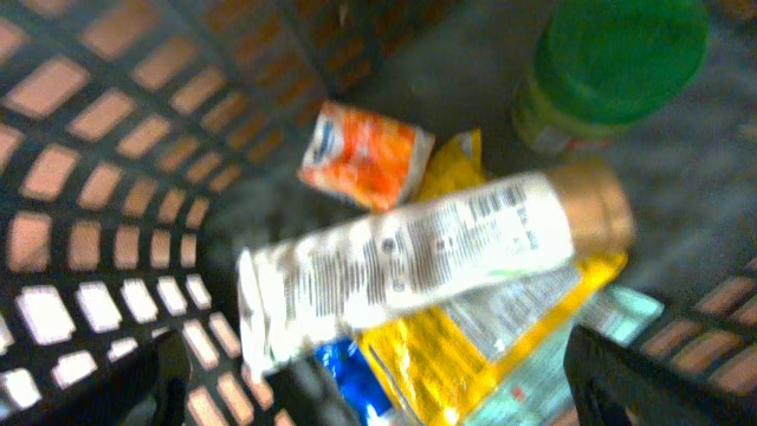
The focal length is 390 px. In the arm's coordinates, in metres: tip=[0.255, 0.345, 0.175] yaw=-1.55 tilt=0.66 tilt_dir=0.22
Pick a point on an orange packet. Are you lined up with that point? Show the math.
Orange packet: at (369, 152)
Spot straight below the gripper: (407, 318)
Gap right in the picture ≈ -0.023 m
Gap up in the picture ≈ 0.093 m
Picture right, in the arm's axes = (cos(yaw), sin(yaw)) = (cos(-1.55), sin(-1.55)) = (0.021, -1.000)
Picture up, in the arm's axes = (-sin(yaw), cos(yaw)) = (1.000, 0.021)
Move = gap right × picture right + gap up × picture up = -0.023 × (0.021, -1.000) + 0.093 × (1.000, 0.021) = (0.093, 0.025) m
Goal = tip + move = (0.255, 0.345) + (0.093, 0.025) = (0.348, 0.370) m
Length of the move = √(0.093² + 0.025²) = 0.096 m
Lined up (within 0.02 m)? 0.096 ≥ 0.02, so no
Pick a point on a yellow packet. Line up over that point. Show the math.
Yellow packet: at (442, 354)
Spot straight below the gripper: (407, 318)
Gap right in the picture ≈ 0.018 m
Gap up in the picture ≈ -0.019 m
Picture right, in the arm's axes = (cos(yaw), sin(yaw)) = (cos(-1.55), sin(-1.55)) = (0.021, -1.000)
Picture up, in the arm's axes = (-sin(yaw), cos(yaw)) = (1.000, 0.021)
Move = gap right × picture right + gap up × picture up = 0.018 × (0.021, -1.000) + (-0.019) × (1.000, 0.021) = (-0.019, -0.018) m
Goal = tip + move = (0.255, 0.345) + (-0.019, -0.018) = (0.236, 0.327) m
Length of the move = √((-0.019)² + (-0.018)²) = 0.026 m
Lined up before the move (within 0.02 m)? 0.026 ≥ 0.02, so no
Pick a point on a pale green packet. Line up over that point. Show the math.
Pale green packet: at (529, 398)
Spot straight below the gripper: (407, 318)
Gap right in the picture ≈ 0.062 m
Gap up in the picture ≈ -0.040 m
Picture right, in the arm's axes = (cos(yaw), sin(yaw)) = (cos(-1.55), sin(-1.55)) = (0.021, -1.000)
Picture up, in the arm's axes = (-sin(yaw), cos(yaw)) = (1.000, 0.021)
Move = gap right × picture right + gap up × picture up = 0.062 × (0.021, -1.000) + (-0.040) × (1.000, 0.021) = (-0.039, -0.063) m
Goal = tip + move = (0.255, 0.345) + (-0.039, -0.063) = (0.216, 0.282) m
Length of the move = √((-0.039)² + (-0.063)²) = 0.074 m
Lined up before the move (within 0.02 m)? 0.074 ≥ 0.02, so no
